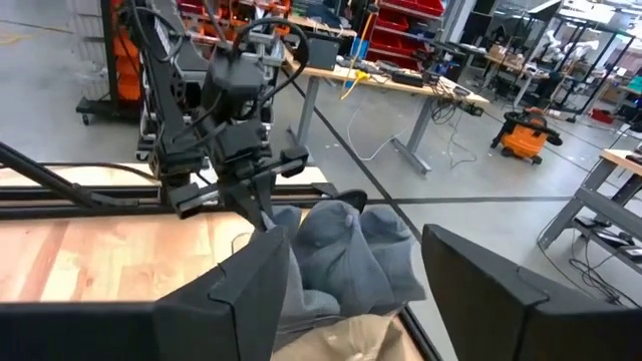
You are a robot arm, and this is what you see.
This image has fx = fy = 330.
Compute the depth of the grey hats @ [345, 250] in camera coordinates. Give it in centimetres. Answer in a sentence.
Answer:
Relative to the camera, the grey hats @ [345, 250] sits at a depth of 42 cm.
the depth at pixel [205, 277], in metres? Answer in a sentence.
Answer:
The distance between the lens and pixel [205, 277] is 0.07 m.
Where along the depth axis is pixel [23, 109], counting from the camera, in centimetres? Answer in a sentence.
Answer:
From the lens, pixel [23, 109] is about 231 cm away.
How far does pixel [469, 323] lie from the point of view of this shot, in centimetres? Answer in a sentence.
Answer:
The camera sees pixel [469, 323] at a depth of 8 cm.
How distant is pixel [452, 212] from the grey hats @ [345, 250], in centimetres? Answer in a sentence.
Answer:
Measured point to point, the grey hats @ [345, 250] and pixel [452, 212] are 241 cm apart.
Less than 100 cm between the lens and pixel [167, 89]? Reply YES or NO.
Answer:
YES
